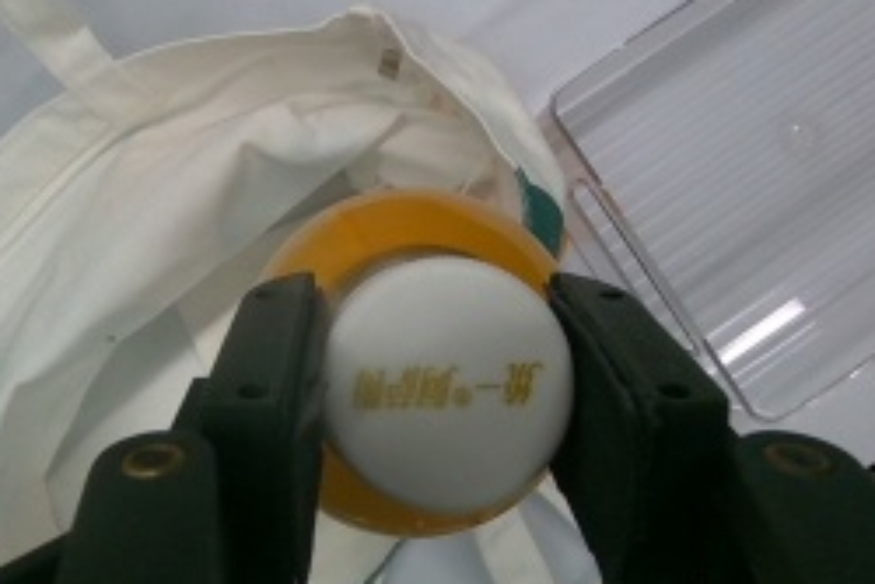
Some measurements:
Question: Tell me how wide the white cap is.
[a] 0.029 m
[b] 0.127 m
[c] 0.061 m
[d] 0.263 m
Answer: a

